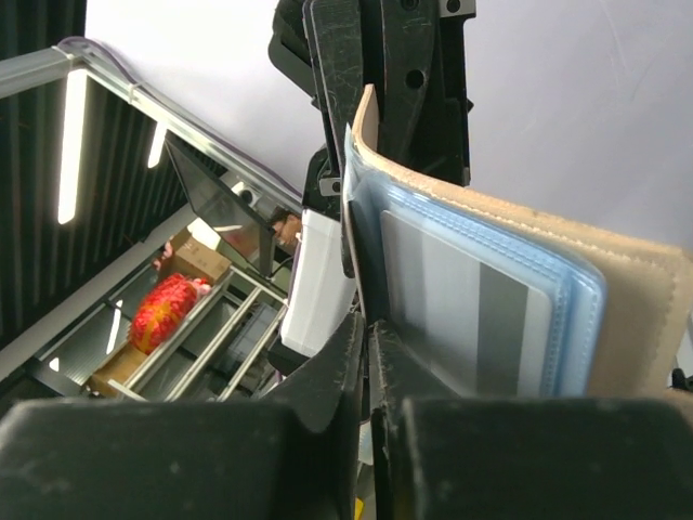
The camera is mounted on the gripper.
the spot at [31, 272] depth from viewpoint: 133.5 in
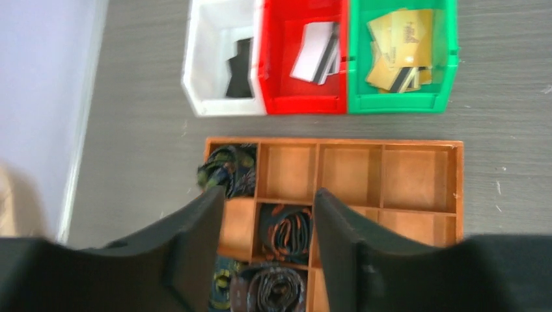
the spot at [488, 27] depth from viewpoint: 14.8 in
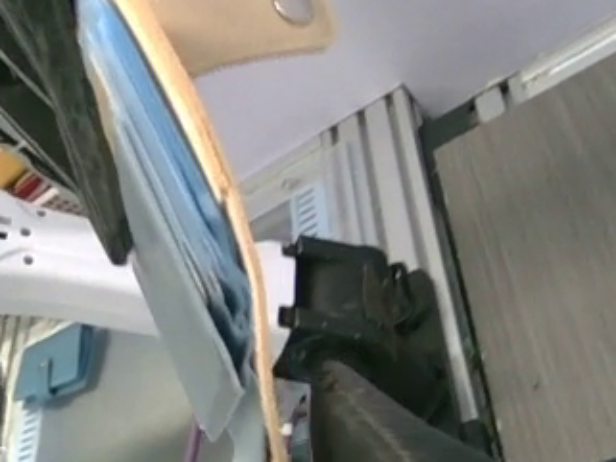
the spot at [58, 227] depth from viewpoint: 17.9 in
